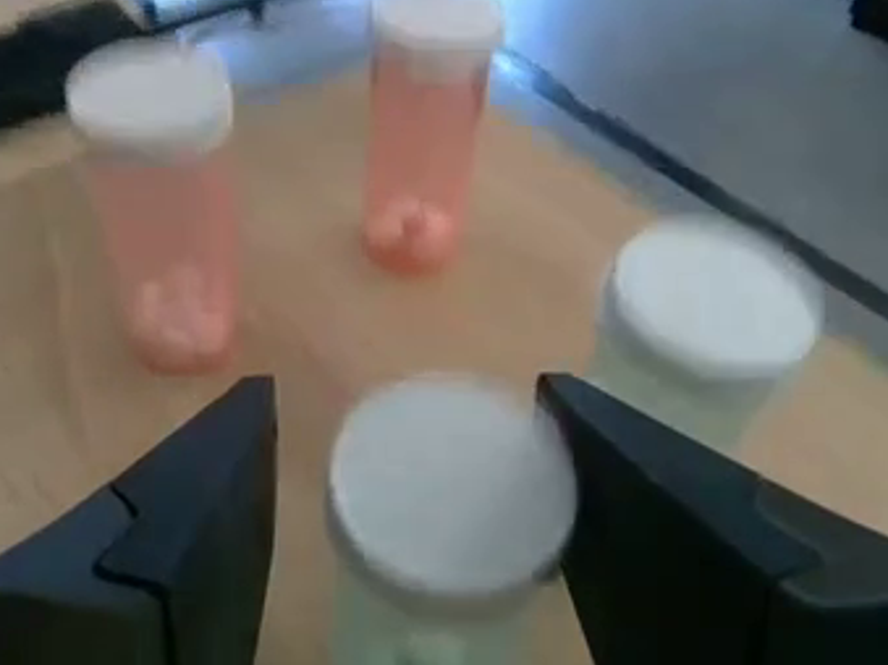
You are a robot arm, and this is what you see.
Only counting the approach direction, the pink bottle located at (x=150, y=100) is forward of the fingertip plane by 4 centimeters.
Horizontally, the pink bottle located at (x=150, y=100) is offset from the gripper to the left.
